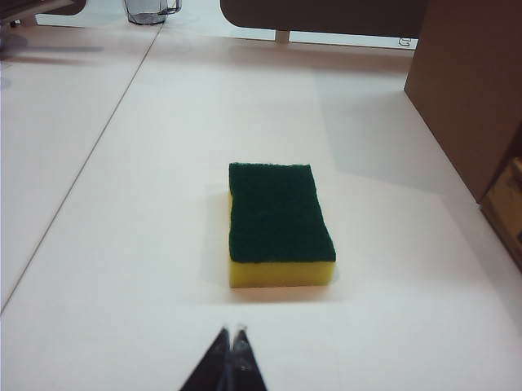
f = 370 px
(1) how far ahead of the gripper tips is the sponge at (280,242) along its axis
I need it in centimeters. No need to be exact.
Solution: 13 centimeters
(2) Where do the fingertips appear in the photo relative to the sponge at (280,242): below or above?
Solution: below
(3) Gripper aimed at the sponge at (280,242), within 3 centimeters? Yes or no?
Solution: no
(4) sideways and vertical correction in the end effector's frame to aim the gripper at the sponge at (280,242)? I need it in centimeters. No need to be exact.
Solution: right 2 centimeters, down 7 centimeters
